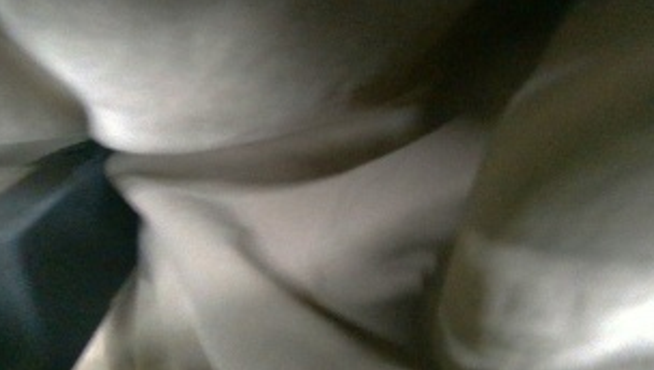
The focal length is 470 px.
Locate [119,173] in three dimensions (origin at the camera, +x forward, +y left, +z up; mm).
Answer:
(90, 40, 2)

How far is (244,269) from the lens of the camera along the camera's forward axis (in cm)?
8.7

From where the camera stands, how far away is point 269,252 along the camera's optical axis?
0.088 meters

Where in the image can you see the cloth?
[310,250]

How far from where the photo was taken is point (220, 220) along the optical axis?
88 millimetres

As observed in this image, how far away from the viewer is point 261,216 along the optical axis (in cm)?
8.8

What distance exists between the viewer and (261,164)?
0.285 feet

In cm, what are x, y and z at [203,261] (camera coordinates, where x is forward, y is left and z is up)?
(8.8, 2.3, -1.4)

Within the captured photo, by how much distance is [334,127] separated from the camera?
83 millimetres

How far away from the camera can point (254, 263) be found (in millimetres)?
88

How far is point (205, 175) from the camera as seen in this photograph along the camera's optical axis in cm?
8.8
